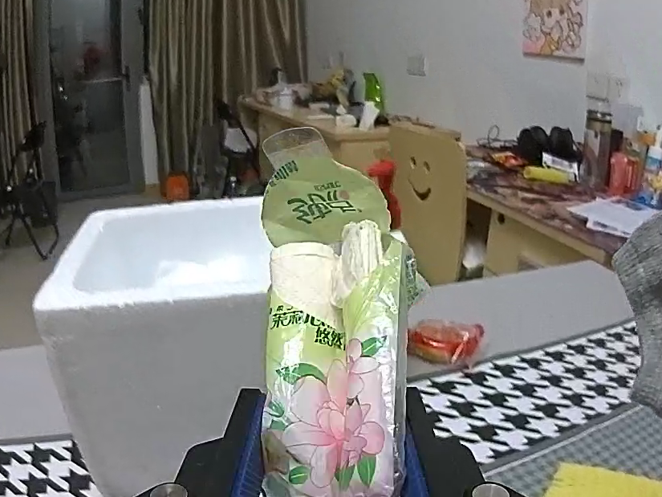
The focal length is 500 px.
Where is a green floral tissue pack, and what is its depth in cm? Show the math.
Location: (335, 357)
Endpoints: (266, 335), (404, 335)
Span in the image = 404 - 266 = 138 px
Actual span ~ 3.3 cm
Distance from the camera = focal length * actual span / span in the image = 500 * 3.3 / 138 = 12.0 cm
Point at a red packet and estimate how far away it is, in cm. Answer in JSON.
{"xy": [443, 340], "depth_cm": 46.5}
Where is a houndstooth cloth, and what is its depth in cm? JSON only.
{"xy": [3, 486], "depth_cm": 28.9}
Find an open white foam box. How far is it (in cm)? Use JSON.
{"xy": [155, 309], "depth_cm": 24.1}
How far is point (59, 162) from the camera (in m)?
3.374
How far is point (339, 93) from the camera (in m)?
2.744
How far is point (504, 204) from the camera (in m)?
1.007
